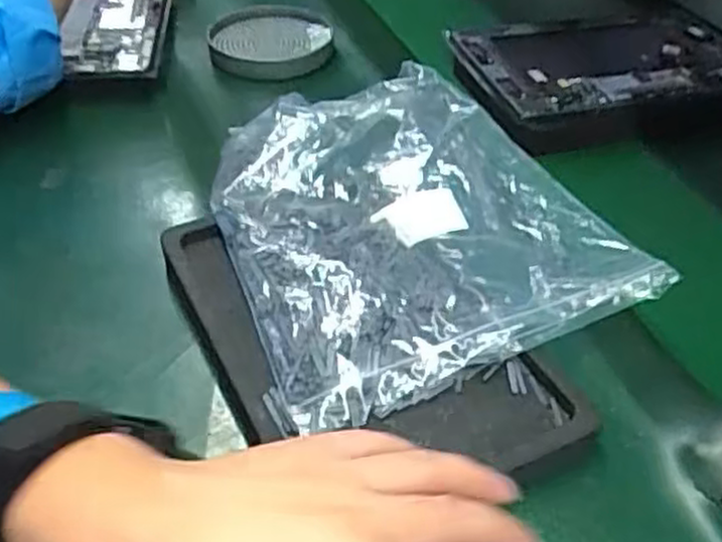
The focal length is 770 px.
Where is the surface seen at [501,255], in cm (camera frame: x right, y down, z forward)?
(8.6, -0.9, 46.5)

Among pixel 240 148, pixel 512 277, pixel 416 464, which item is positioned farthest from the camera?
pixel 240 148

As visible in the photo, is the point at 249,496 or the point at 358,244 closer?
the point at 249,496

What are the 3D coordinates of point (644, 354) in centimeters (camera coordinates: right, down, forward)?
(16.0, 4.7, 42.8)

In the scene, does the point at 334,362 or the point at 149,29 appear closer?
the point at 334,362

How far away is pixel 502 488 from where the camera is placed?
0.31m

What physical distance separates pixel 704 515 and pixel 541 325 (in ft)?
0.40

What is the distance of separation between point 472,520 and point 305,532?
71 mm

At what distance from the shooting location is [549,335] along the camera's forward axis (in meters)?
0.41

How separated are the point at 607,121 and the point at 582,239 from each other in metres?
0.19

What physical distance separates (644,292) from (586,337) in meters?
0.04

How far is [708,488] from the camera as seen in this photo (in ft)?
1.18

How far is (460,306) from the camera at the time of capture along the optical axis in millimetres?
432

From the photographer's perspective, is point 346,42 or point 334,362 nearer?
point 334,362

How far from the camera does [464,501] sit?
0.933ft

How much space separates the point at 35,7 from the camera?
55.8 centimetres

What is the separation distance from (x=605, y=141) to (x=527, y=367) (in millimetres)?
286

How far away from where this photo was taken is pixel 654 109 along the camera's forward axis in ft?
2.06

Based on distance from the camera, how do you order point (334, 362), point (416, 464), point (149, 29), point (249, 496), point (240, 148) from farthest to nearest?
point (149, 29) → point (240, 148) → point (334, 362) → point (416, 464) → point (249, 496)

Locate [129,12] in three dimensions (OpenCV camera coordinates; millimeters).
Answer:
(-214, -239, 717)

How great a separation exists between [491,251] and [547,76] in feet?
0.85

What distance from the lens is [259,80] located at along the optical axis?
68.0 centimetres

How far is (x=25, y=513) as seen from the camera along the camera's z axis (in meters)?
0.24
